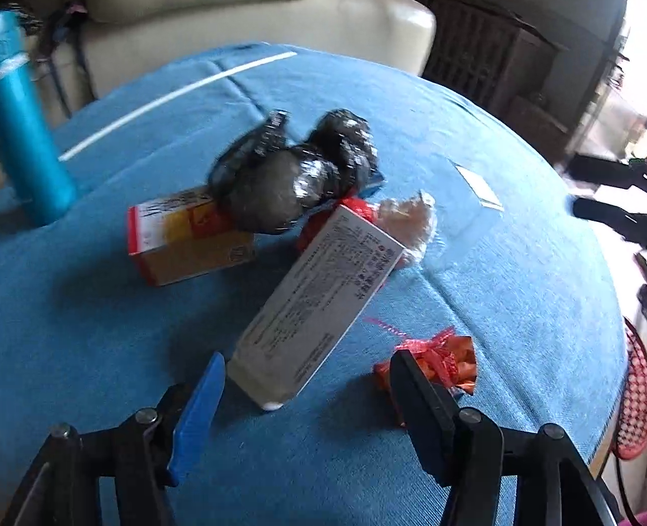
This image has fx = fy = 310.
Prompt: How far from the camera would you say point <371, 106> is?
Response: 399 mm

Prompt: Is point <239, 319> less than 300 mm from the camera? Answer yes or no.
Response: Yes

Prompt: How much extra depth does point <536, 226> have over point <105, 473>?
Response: 246 mm

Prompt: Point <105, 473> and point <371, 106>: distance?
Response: 463 mm

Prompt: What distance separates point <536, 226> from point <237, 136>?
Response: 354 mm

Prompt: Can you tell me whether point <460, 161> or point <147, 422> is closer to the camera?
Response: Point <147, 422>

